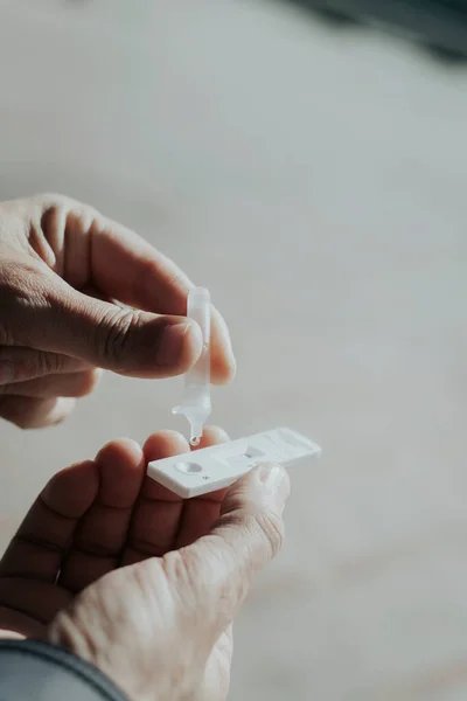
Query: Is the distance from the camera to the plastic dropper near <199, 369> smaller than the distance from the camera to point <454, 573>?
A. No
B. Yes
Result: B. Yes
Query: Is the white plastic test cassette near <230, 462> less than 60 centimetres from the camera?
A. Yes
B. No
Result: A. Yes
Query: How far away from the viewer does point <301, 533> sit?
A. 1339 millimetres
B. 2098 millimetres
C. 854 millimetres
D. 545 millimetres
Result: D. 545 millimetres
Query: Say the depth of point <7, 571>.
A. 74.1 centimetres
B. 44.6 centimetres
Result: B. 44.6 centimetres
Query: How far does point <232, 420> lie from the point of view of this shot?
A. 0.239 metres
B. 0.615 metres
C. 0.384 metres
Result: B. 0.615 metres
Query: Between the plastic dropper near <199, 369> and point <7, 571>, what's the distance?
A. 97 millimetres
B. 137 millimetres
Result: A. 97 millimetres
